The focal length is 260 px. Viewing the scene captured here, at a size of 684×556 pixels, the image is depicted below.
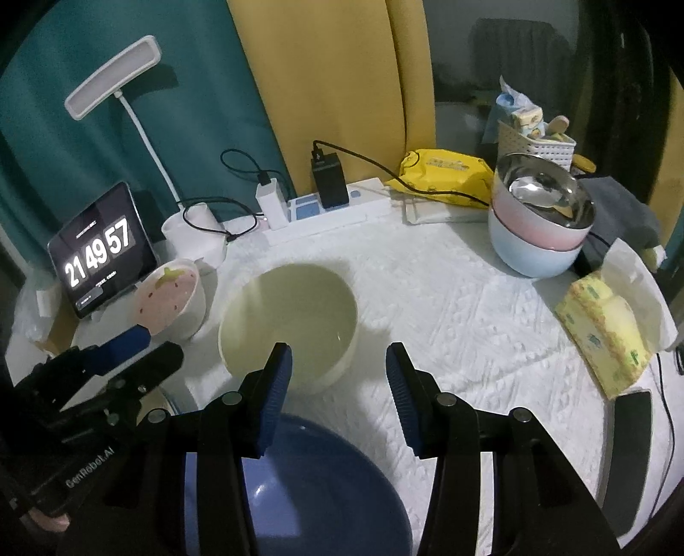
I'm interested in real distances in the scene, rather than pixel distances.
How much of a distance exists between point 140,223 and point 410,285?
431mm

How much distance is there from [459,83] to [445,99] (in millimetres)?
64

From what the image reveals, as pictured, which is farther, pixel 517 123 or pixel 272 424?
pixel 517 123

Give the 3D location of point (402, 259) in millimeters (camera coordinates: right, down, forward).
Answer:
(76, -23, 304)

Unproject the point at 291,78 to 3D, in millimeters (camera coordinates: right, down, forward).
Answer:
(-58, -245, 251)

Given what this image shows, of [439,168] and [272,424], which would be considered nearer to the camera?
[272,424]

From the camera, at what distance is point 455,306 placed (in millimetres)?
249

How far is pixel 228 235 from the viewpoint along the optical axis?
1.315 feet

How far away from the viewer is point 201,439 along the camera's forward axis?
0.182 feet

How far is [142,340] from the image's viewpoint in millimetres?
151

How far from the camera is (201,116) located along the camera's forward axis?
0.289 metres

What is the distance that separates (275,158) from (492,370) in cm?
40.1

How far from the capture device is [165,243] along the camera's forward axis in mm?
430

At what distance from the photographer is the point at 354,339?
183 millimetres

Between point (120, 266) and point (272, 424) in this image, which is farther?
point (120, 266)

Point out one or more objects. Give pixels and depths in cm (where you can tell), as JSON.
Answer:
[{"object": "blue plate", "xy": [316, 483], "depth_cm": 16.2}, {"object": "pale yellow bowl", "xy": [290, 316], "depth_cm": 26.4}, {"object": "phone", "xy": [629, 461]}, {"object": "pink strawberry bowl", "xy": [170, 299], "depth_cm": 32.0}, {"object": "tissue pack", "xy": [606, 337]}]

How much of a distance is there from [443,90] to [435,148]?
0.905 feet

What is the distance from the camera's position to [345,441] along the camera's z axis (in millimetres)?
120
